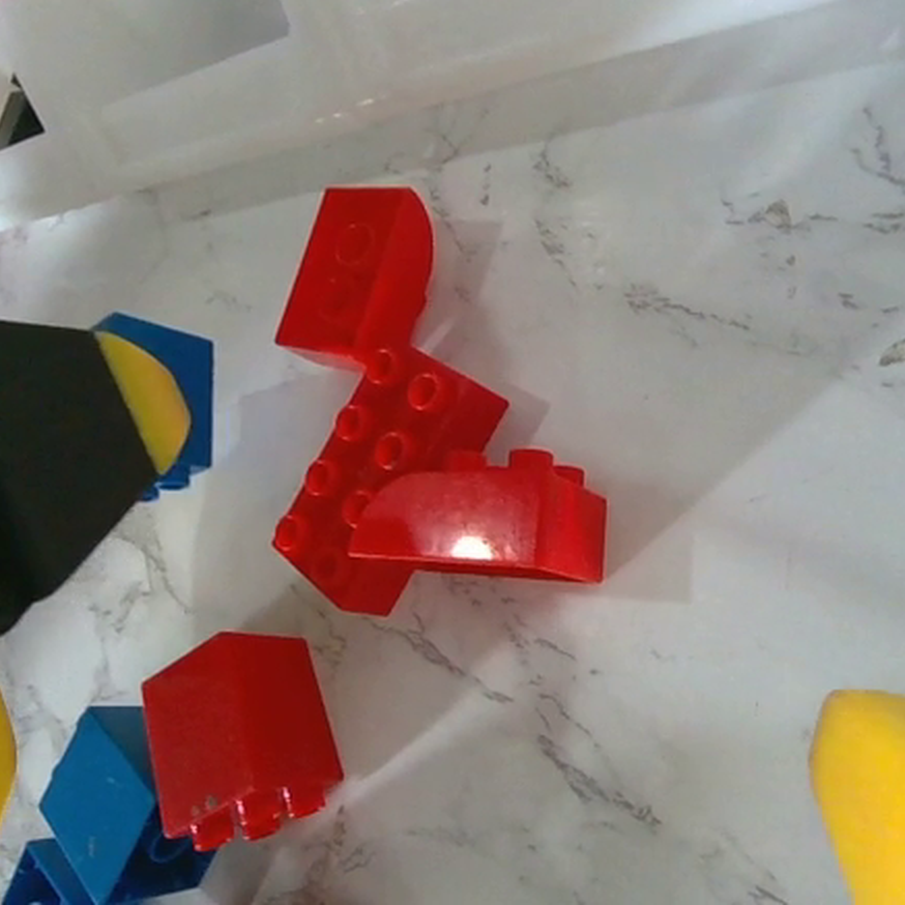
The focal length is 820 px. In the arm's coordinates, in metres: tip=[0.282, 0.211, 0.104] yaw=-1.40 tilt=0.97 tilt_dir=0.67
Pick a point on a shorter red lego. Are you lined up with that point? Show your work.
Shorter red lego: at (520, 520)
Spot straight below the gripper: (674, 734)
Error right in the picture ≈ -0.016 m
Error up in the picture ≈ 0.038 m
Picture right, in the arm's axes = (cos(yaw), sin(yaw)) = (cos(-1.40), sin(-1.40)) = (0.170, -0.985)
Picture up, in the arm's axes = (-sin(yaw), cos(yaw)) = (0.985, 0.170)
Move = error right × picture right + error up × picture up = -0.016 × (0.170, -0.985) + 0.038 × (0.985, 0.170) = (0.035, 0.022) m
Goal = tip + move = (0.282, 0.211) + (0.035, 0.022) = (0.317, 0.233) m
Length of the move = √(0.035² + 0.022²) = 0.041 m
Lined up (within 0.02 m)? 0.041 ≥ 0.02, so no
